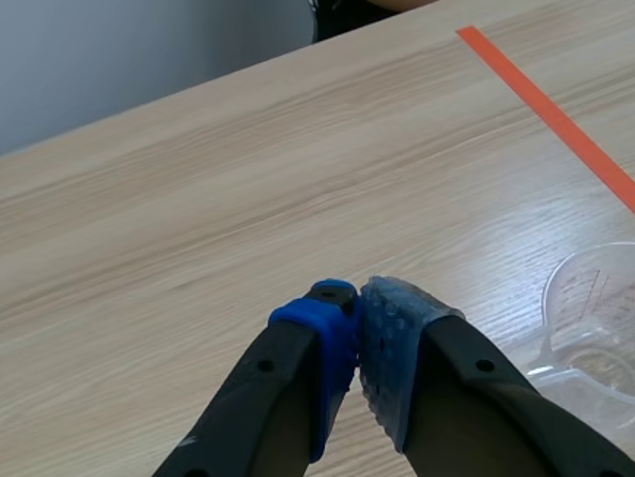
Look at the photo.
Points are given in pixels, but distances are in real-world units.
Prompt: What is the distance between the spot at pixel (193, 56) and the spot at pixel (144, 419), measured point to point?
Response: 75.1 cm

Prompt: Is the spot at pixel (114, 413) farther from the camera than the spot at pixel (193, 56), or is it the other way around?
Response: The spot at pixel (193, 56)

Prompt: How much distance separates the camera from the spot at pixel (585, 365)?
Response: 35.4 cm

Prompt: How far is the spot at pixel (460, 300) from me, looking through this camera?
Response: 40.3 cm

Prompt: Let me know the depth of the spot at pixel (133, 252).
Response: 48.2 cm

